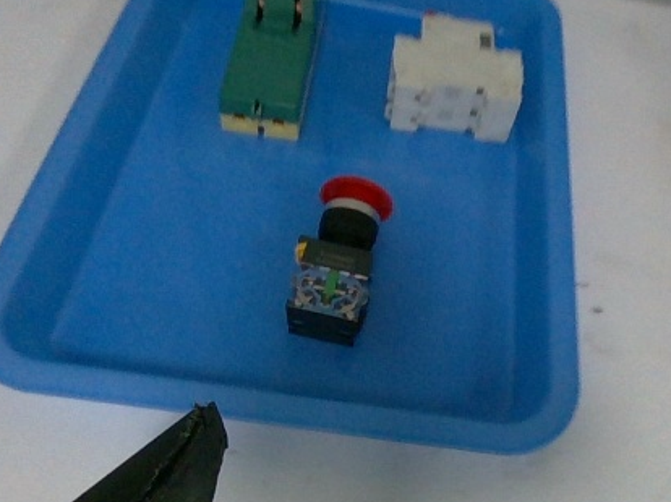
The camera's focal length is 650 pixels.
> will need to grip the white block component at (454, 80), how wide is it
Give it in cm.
7.6 cm
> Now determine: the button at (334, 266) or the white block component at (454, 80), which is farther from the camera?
The white block component
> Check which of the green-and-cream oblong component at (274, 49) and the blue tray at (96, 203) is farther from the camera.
The green-and-cream oblong component
